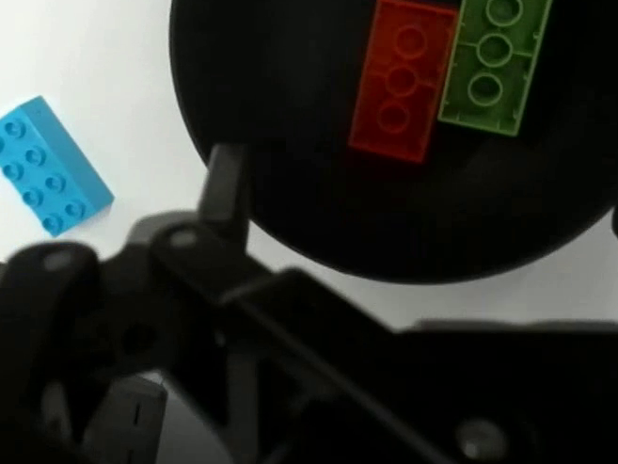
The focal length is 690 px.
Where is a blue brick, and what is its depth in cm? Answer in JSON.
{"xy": [35, 152], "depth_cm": 33.2}
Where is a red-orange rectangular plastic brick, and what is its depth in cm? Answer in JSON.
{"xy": [411, 37], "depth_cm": 27.2}
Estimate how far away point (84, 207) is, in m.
0.34
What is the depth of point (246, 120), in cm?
27.9
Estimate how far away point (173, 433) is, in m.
1.08
